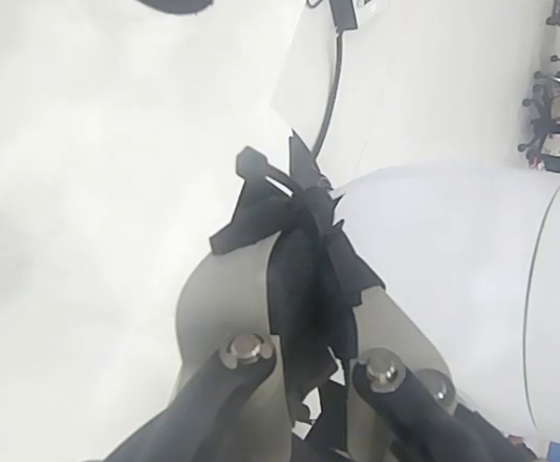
Question: Let me know the depth of the surface at [280, 46].
[A] 40.0 cm
[B] 83.8 cm
Answer: [A]

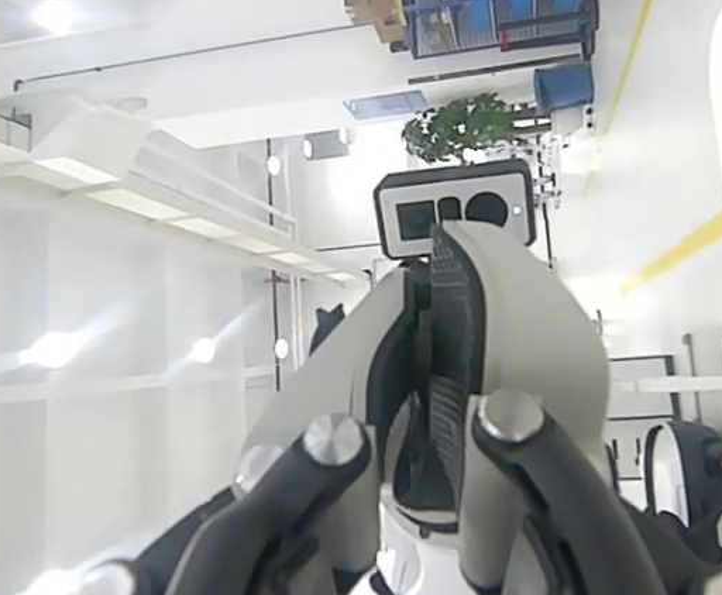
Question: Let me know the depth of the surface at [412, 55].
[A] 292.5 cm
[B] 981.2 cm
[C] 1797.1 cm
[D] 535.8 cm
Answer: [D]

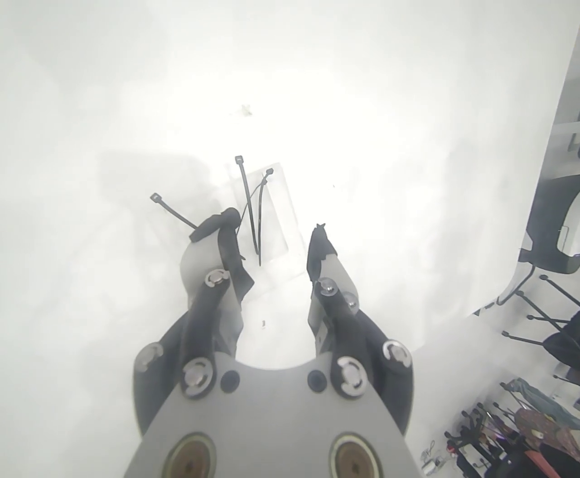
Question: Let me know the depth of the surface at [279, 66].
[A] 16.1 cm
[B] 9.5 cm
Answer: [A]

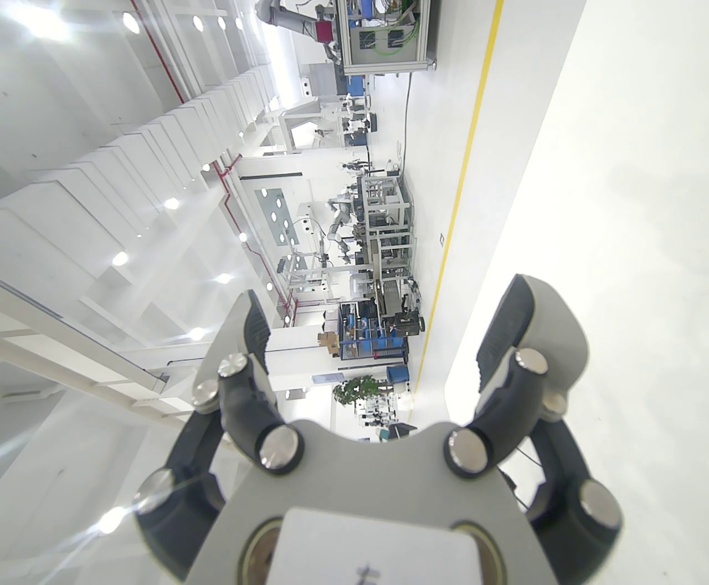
Question: Let me know the depth of the surface at [570, 146].
[A] 25.7 cm
[B] 17.9 cm
Answer: [A]

